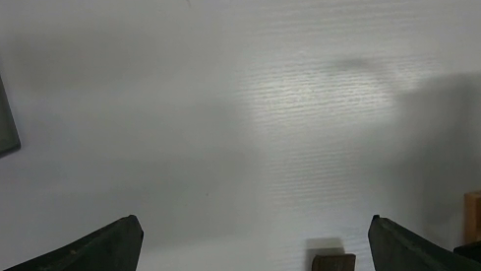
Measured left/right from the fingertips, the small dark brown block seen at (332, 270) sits 6cm right.
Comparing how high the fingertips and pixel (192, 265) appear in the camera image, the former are higher.
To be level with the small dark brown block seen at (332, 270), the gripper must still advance 5cm.
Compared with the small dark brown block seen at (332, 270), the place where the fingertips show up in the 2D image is higher.
